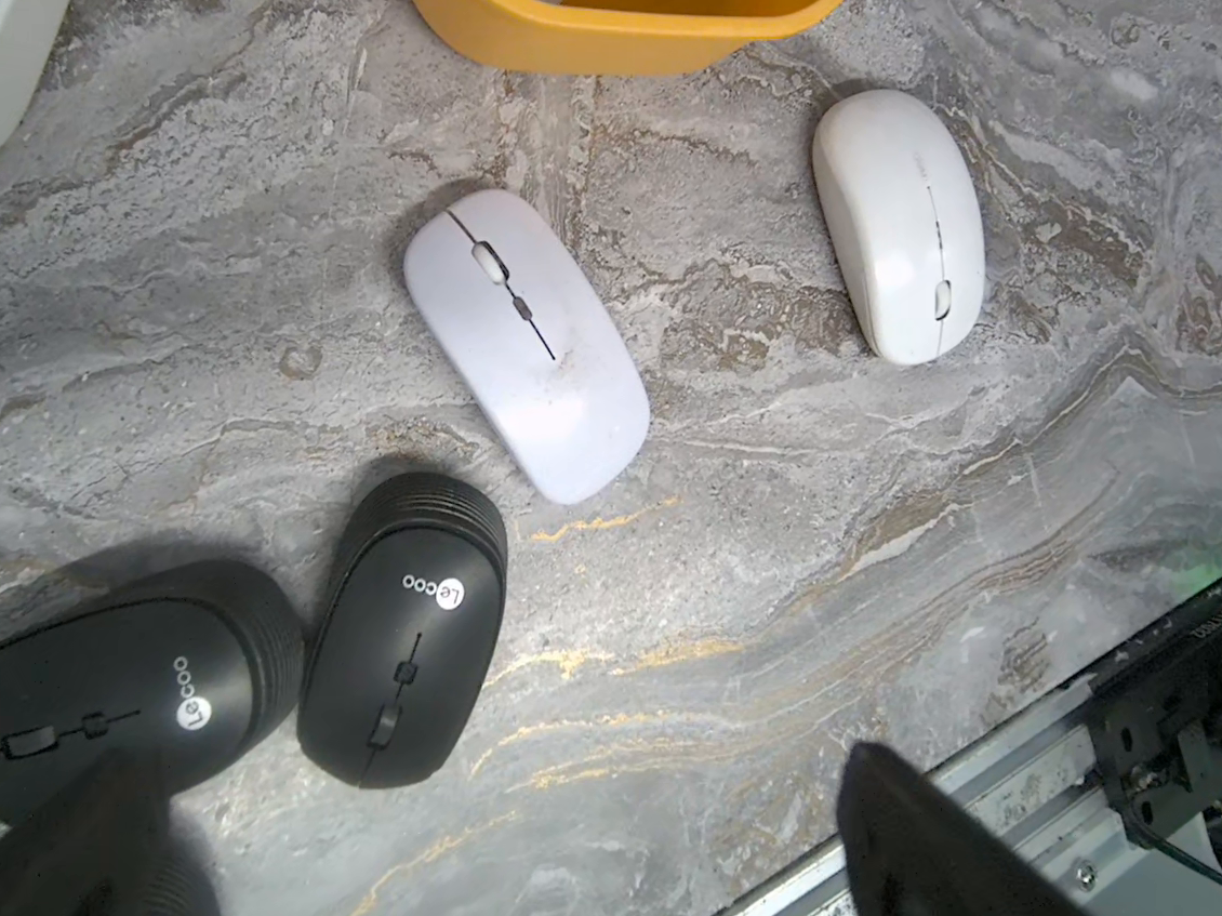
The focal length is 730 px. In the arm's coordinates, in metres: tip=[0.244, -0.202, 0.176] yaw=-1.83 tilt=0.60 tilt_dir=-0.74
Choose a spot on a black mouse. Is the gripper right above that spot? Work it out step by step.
Black mouse: pixel (411, 626)
Spot straight below the gripper: (375, 584)
Offset right in the image ~ 0.012 m
Offset up in the image ~ -0.012 m
Image right, in the arm's axes = (cos(yaw), sin(yaw)) = (cos(-1.83), sin(-1.83)) = (-0.256, -0.967)
Image up, in the arm's axes = (-sin(yaw), cos(yaw)) = (0.967, -0.256)
Move = offset right * image right + offset up * image up = 0.012 * (-0.256, -0.967) + (-0.012) * (0.967, -0.256) = (-0.015, -0.009) m
New position = tip + move = (0.244, -0.202) + (-0.015, -0.009) = (0.229, -0.211) m
Length of the move = sqrt((-0.015)**2 + (-0.009)**2) = 0.017 m
Lined up (within 0.02 m)? 0.017 < 0.02, so yes
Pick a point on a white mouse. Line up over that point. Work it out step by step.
White mouse: pixel (505, 297)
Spot straight below the gripper: (375, 584)
Offset right in the image ~ 0.044 m
Offset up in the image ~ 0.087 m
Image right, in the arm's axes = (cos(yaw), sin(yaw)) = (cos(-1.83), sin(-1.83)) = (-0.256, -0.967)
Image up, in the arm's axes = (-sin(yaw), cos(yaw)) = (0.967, -0.256)
Move = offset right * image right + offset up * image up = 0.044 * (-0.256, -0.967) + 0.087 * (0.967, -0.256) = (0.073, -0.065) m
New position = tip + move = (0.244, -0.202) + (0.073, -0.065) = (0.317, -0.267) m
Length of the move = sqrt(0.073**2 + (-0.065)**2) = 0.098 m
Lined up already (within 0.02 m)? 0.098 >= 0.02, so no
